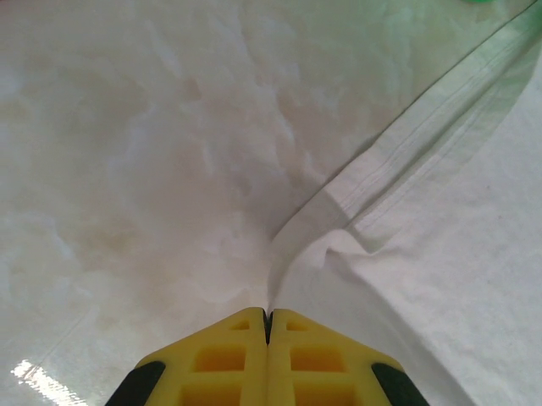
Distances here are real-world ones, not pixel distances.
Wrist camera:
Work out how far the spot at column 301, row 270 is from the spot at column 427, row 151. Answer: 111 millimetres
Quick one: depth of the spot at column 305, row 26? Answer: 186 millimetres
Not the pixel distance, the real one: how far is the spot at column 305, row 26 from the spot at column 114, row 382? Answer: 208 millimetres
